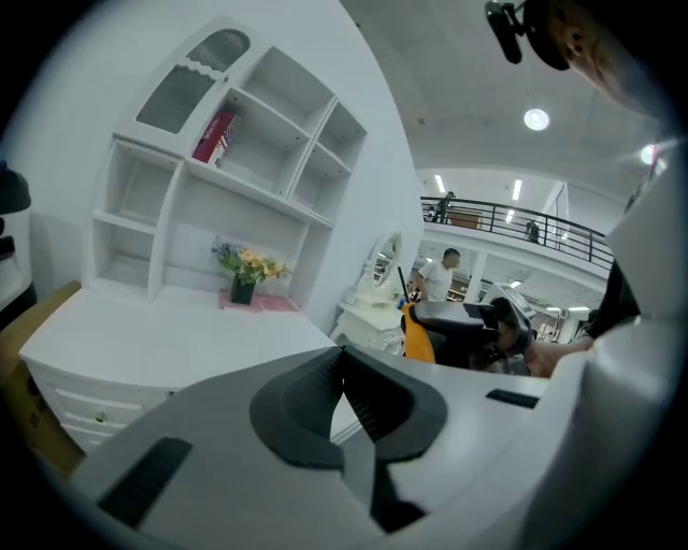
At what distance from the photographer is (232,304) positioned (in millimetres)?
641

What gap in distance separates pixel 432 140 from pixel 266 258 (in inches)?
231.35

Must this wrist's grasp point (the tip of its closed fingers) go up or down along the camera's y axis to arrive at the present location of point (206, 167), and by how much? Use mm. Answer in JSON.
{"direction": "up", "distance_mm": 398}

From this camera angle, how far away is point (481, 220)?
11.335 ft

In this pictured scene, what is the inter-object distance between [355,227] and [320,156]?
2.101 ft

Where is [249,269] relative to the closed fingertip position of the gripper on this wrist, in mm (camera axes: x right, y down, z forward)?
(-380, -58, 497)

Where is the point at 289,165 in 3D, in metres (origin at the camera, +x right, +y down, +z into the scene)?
(-0.246, -0.496, 0.672)

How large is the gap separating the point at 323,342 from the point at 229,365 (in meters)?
0.40

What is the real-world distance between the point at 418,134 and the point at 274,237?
592.6 cm

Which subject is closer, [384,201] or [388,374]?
[388,374]

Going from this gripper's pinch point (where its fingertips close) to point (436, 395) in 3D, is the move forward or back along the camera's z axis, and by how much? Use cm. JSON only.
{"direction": "back", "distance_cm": 6.0}

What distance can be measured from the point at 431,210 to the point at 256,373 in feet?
17.86

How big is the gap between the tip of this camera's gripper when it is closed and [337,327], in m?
1.37

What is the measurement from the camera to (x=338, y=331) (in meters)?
1.38

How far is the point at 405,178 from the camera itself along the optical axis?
163.8 centimetres

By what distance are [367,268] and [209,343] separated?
132.8 cm

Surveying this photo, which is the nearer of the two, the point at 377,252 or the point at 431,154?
the point at 377,252

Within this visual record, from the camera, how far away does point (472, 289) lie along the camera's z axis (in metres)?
3.13

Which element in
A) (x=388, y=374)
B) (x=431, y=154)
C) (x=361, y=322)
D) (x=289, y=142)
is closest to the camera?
(x=388, y=374)

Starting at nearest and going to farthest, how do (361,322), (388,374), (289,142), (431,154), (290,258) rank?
(388,374)
(289,142)
(290,258)
(361,322)
(431,154)

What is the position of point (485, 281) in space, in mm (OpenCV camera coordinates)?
(4282, 349, 3906)

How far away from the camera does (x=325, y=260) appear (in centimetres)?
86.1

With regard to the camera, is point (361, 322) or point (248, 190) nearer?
point (248, 190)

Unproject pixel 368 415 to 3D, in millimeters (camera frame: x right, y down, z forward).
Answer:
(16, 87, 77)

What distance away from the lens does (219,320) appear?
0.51 m

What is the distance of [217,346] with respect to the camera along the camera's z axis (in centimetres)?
38.8

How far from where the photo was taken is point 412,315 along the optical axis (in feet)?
0.51
